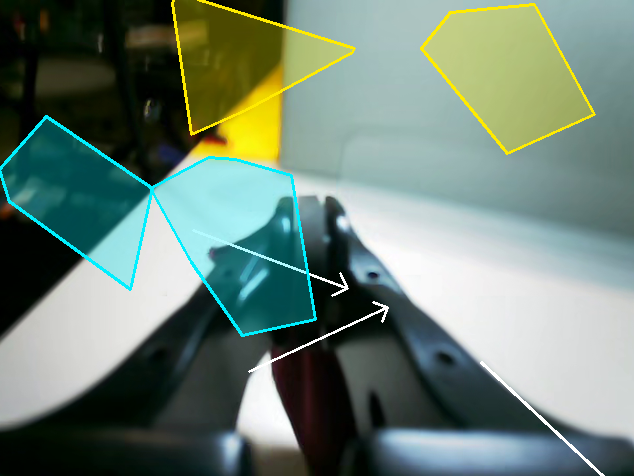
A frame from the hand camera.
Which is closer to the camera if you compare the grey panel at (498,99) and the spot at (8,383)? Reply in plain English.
Pretty sure it's the spot at (8,383).
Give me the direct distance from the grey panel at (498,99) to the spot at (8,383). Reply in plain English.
roughly 59.0 cm
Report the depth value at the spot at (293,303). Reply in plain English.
Its depth is about 10.4 cm.
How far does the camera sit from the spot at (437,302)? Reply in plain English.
Close to 40.6 cm.
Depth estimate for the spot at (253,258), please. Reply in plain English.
It's roughly 9.3 cm from the lens.
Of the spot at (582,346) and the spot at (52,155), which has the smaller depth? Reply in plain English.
The spot at (582,346) is closest.
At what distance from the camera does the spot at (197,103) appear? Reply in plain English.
I'd estimate 71.8 cm.
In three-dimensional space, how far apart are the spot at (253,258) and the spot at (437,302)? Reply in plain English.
Looks like 35.4 cm.
